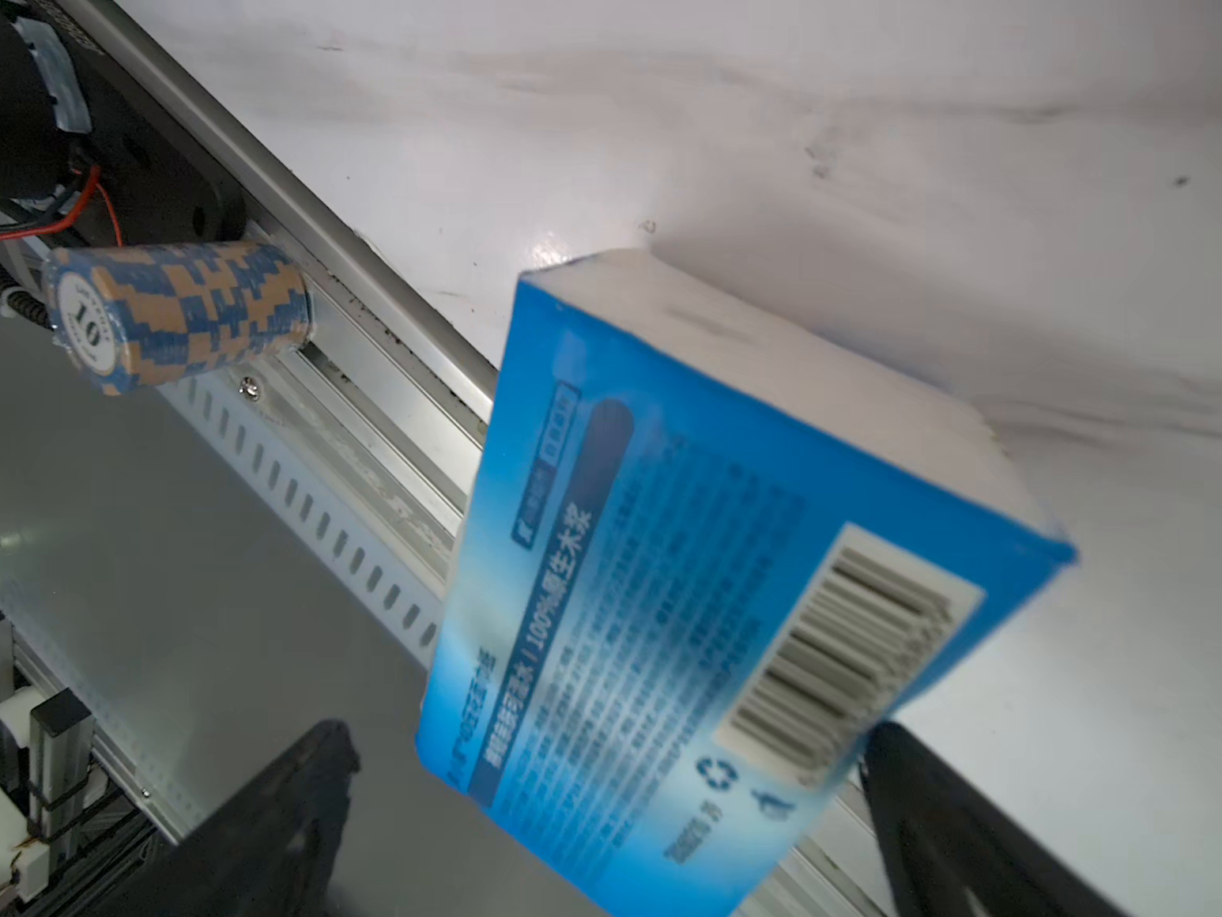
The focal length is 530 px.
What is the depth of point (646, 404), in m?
0.084
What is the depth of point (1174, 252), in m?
0.104
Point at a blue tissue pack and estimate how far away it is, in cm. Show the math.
Pixel: (684, 576)
Opposite edges: (490, 422), (874, 727)
Size in the image = sqrt((874 - 490)^2 + (727 - 422)^2) = 490 px
True size ≈ 8.2 cm
Distance from the camera = focal length * true size / size in the image = 530 * 8.2 / 490 = 8.9 cm
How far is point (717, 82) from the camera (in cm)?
12.6
